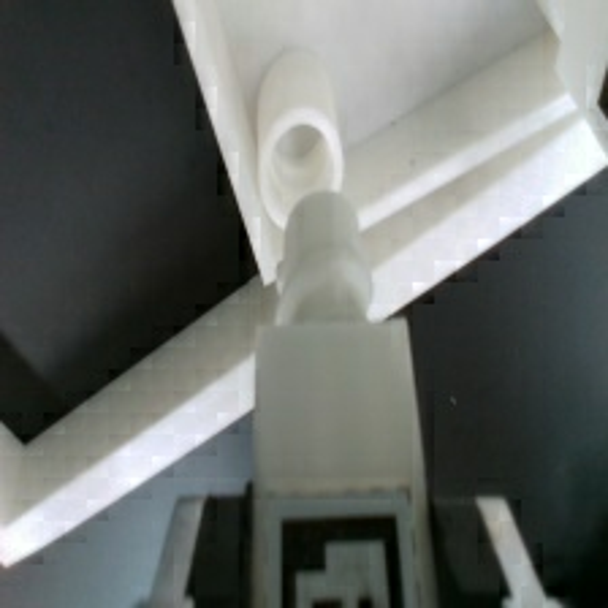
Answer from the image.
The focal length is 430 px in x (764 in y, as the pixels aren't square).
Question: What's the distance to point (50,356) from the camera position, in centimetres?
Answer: 22.7 cm or so.

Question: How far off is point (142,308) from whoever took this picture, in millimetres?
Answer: Depth: 221 mm.

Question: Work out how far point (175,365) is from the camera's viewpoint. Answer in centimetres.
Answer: Close to 22.3 cm.

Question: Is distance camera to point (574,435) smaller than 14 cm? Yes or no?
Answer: no

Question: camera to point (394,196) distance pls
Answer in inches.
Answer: Its depth is about 7.0 in.

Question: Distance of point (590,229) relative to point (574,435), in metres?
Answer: ~0.126 m

